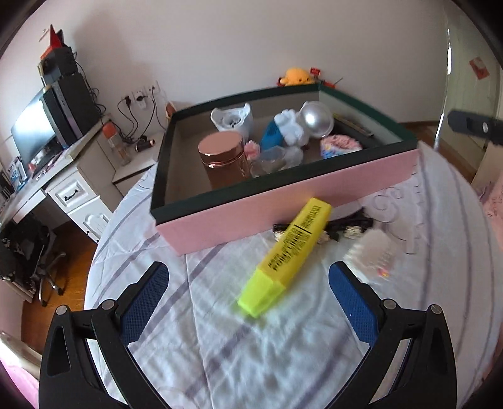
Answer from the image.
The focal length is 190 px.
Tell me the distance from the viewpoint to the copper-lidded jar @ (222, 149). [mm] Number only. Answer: 171
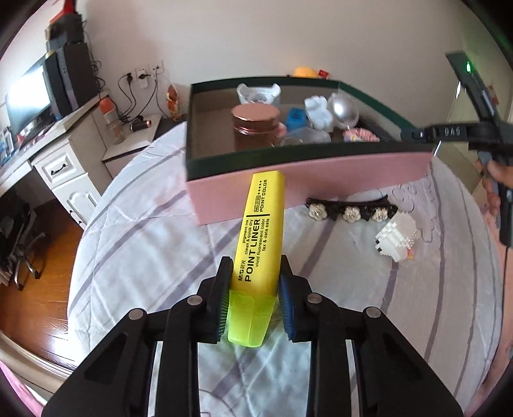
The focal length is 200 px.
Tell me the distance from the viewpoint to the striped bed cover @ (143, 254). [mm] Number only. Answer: 134
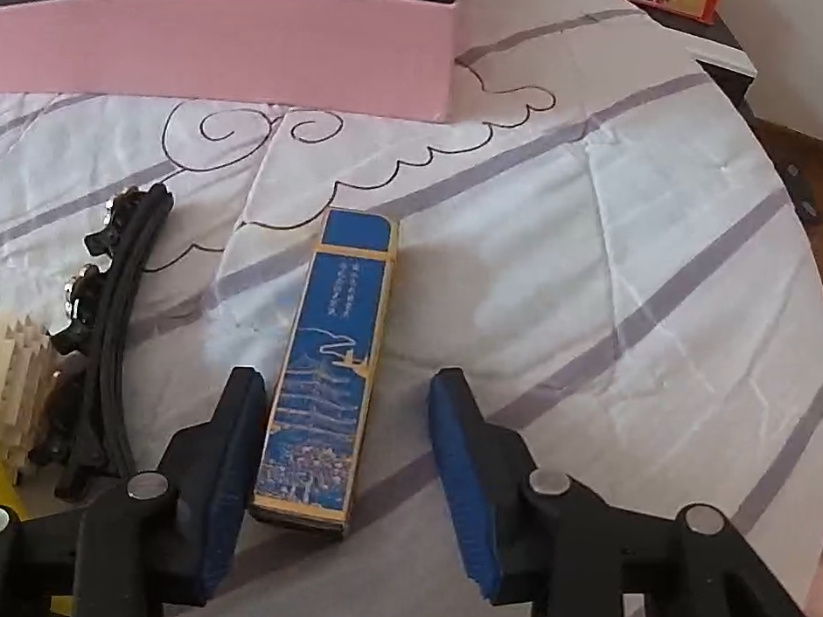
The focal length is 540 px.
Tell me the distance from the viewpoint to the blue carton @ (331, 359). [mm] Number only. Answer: 110
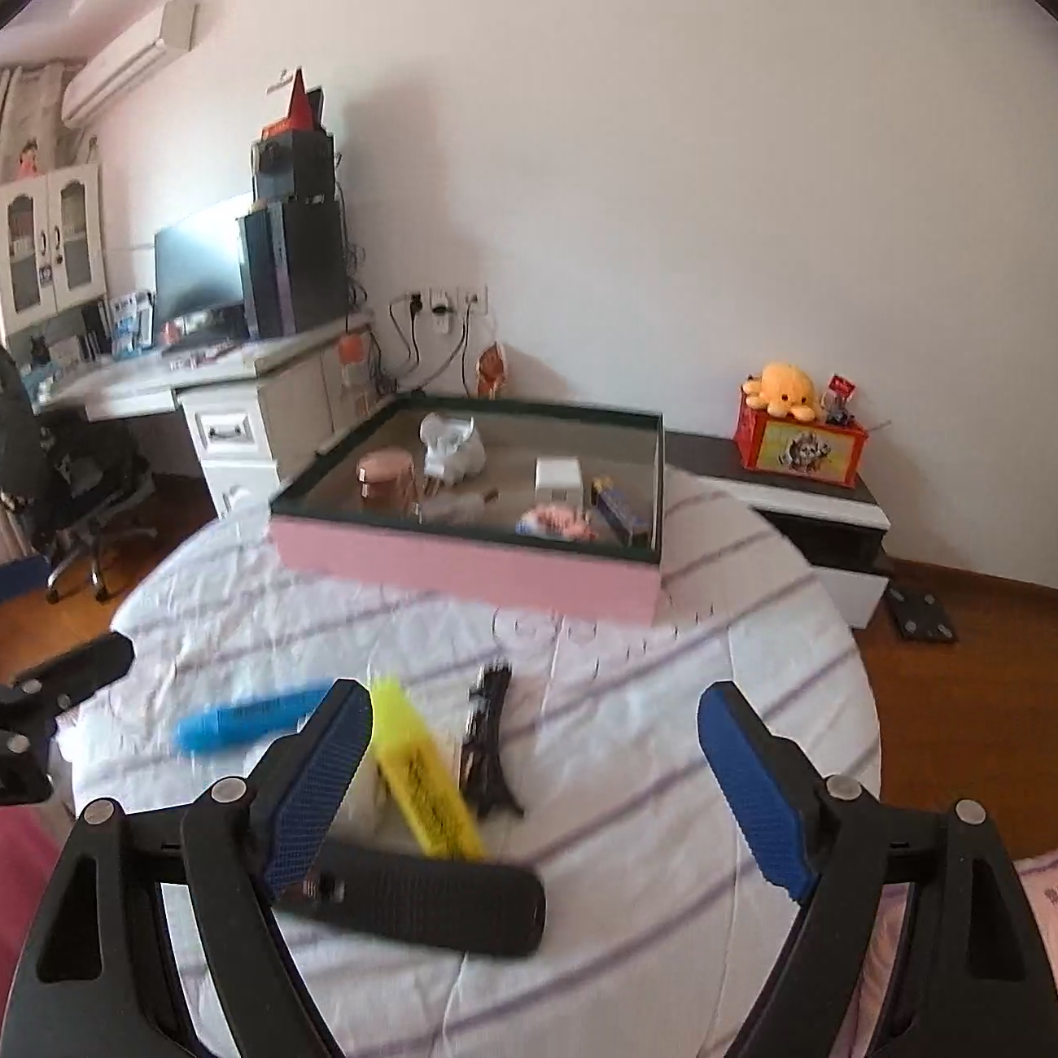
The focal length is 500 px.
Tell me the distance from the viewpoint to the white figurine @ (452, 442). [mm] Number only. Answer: 455
